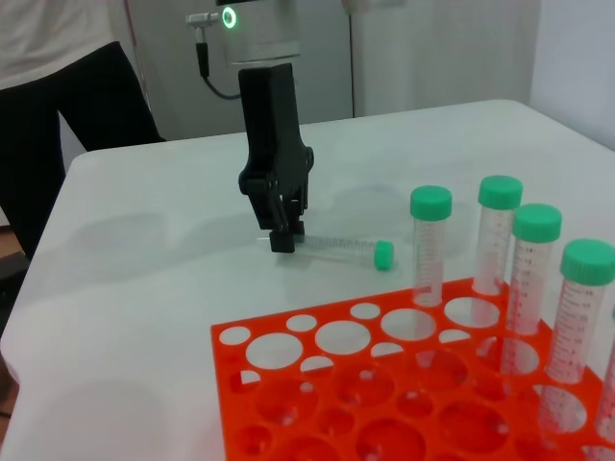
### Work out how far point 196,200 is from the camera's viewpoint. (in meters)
0.621 meters.

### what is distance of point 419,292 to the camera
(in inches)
13.3 inches.

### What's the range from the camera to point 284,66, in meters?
0.432 meters.

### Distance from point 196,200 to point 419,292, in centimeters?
34.6 centimeters.

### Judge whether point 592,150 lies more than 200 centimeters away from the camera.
Nope.

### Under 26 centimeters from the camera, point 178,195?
Nope.

